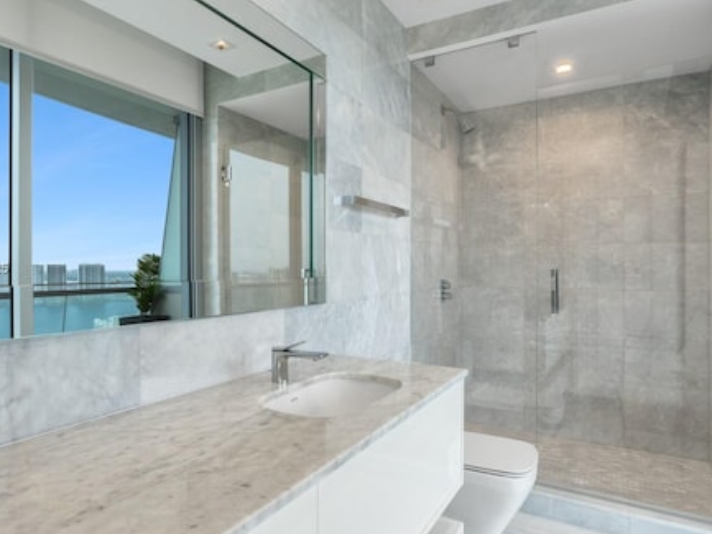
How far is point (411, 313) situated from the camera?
274 centimetres

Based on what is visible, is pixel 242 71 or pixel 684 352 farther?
pixel 684 352

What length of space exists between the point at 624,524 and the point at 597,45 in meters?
2.35

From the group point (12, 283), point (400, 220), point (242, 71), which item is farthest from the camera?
point (400, 220)

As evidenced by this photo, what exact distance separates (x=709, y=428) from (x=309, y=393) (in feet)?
7.27

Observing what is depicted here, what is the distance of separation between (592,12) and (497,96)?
0.63 metres

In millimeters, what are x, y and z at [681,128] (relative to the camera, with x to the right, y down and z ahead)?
(1705, -728, 2664)

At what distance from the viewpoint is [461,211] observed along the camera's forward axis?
299 cm

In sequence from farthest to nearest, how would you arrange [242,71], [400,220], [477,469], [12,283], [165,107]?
1. [400,220]
2. [477,469]
3. [242,71]
4. [165,107]
5. [12,283]

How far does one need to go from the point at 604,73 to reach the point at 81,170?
2756 mm

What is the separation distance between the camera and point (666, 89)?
2.66 m

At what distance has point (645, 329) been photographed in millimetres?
2845

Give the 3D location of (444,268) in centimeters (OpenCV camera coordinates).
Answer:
(52, 1, 293)

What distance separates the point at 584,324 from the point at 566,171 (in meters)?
0.90

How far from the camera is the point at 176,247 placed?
1267 millimetres

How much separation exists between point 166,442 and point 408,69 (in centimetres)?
244

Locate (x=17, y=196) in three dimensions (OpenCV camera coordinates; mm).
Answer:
(-660, -138, 892)

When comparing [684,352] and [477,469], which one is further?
[684,352]

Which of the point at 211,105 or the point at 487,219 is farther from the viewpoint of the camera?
the point at 487,219

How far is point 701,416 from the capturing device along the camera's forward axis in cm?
261

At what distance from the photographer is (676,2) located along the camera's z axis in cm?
225

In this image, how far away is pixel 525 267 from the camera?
288cm

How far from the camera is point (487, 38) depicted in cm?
258
